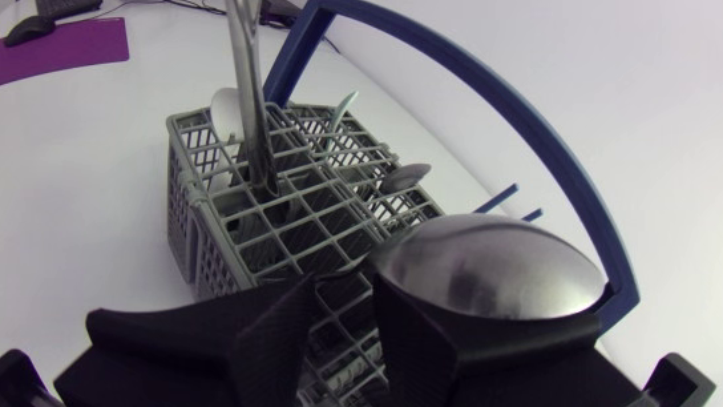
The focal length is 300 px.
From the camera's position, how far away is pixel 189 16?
0.536 meters

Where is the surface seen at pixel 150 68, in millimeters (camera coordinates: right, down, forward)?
(-319, -207, 345)

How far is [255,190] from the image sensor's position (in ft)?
0.451

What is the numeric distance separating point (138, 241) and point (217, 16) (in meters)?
0.677

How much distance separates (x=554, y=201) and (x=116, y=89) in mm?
767

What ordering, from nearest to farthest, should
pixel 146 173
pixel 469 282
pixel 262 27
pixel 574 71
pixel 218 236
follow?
pixel 469 282 → pixel 218 236 → pixel 146 173 → pixel 574 71 → pixel 262 27

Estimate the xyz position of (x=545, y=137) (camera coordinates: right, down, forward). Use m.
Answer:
(0.060, -0.021, 0.084)

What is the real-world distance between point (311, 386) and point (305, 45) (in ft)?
0.584

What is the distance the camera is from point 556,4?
1.332 ft

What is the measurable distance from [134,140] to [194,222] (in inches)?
8.56

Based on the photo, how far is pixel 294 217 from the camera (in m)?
0.148

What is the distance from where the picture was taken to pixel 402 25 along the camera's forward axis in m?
0.107

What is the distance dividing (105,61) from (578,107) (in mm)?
822

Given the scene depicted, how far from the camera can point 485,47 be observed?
534 millimetres

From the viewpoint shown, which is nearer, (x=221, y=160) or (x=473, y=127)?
(x=221, y=160)

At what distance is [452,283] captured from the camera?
0.067 meters

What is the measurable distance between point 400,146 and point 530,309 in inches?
19.59

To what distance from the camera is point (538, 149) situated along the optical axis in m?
0.087

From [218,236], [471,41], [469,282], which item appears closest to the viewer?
[469,282]

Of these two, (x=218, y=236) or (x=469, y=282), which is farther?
(x=218, y=236)

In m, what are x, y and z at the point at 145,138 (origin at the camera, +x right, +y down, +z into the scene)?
(-0.236, -0.071, 0.265)

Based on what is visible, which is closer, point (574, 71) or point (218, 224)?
point (218, 224)

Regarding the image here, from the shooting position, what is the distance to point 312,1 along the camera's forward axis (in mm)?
136
